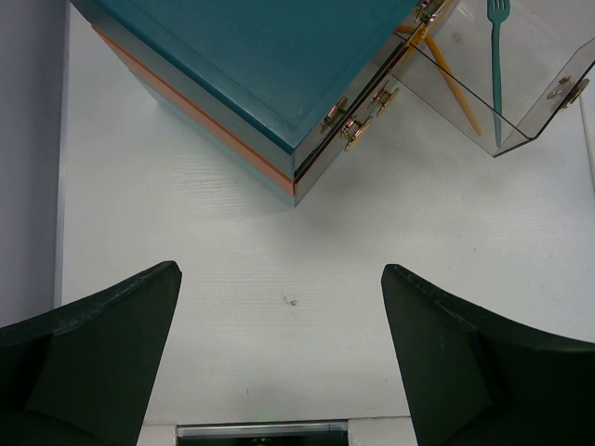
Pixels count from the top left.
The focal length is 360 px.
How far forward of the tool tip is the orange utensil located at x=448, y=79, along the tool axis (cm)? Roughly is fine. 23 centimetres
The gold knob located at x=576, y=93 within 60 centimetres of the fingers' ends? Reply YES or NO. YES
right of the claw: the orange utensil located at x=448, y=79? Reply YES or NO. YES
